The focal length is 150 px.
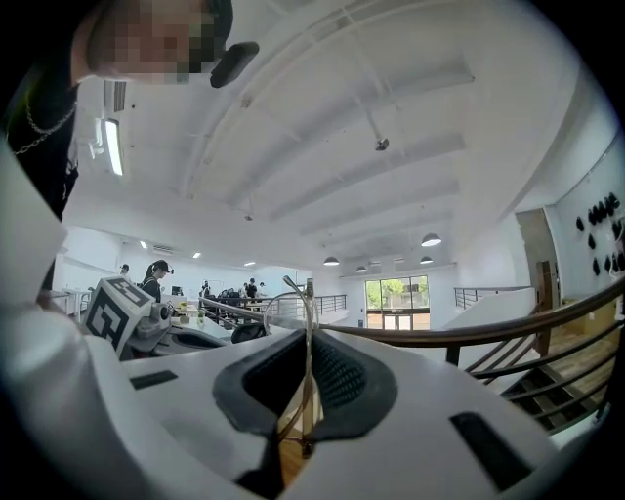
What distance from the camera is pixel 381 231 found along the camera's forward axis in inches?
203.29

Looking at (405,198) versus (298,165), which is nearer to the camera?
(298,165)

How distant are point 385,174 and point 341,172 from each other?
1010 mm

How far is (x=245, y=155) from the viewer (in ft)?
7.557

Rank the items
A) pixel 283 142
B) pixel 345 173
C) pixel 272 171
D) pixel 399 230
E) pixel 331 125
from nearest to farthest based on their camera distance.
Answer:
pixel 331 125
pixel 283 142
pixel 272 171
pixel 345 173
pixel 399 230

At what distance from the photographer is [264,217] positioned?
4.703 meters

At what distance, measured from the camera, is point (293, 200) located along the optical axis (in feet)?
13.093

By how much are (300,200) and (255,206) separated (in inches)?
53.70

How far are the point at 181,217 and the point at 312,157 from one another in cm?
380.2

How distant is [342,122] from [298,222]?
3.609 metres

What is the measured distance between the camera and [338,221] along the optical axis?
482.9cm

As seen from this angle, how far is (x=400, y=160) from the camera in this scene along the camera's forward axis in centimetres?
246.0

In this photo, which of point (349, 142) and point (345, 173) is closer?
point (349, 142)

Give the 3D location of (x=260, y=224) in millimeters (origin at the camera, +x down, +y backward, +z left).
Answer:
(-1059, -4814, 1781)

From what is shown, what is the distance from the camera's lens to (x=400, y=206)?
3.814 meters

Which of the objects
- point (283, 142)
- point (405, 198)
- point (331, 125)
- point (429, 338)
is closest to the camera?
point (429, 338)

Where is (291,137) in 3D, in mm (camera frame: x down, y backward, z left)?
(-1933, -2024, 343)

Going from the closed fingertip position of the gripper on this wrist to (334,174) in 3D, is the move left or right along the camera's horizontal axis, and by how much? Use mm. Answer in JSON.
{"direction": "right", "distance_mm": 495}

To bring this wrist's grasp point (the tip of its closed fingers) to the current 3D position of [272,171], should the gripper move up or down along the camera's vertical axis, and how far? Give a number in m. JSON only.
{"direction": "up", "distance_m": 1.708}

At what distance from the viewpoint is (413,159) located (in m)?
2.312

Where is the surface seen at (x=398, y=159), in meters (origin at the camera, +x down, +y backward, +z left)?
(-1.973, -2.474, -1.784)

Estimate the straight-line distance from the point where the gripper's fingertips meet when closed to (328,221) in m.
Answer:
5.057

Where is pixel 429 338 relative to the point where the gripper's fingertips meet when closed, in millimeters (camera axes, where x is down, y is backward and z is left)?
(314, -390, -521)

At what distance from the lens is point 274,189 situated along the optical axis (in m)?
3.463

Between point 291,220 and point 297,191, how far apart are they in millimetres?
1466

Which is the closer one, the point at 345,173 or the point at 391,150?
the point at 391,150

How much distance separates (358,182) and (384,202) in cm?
140.2
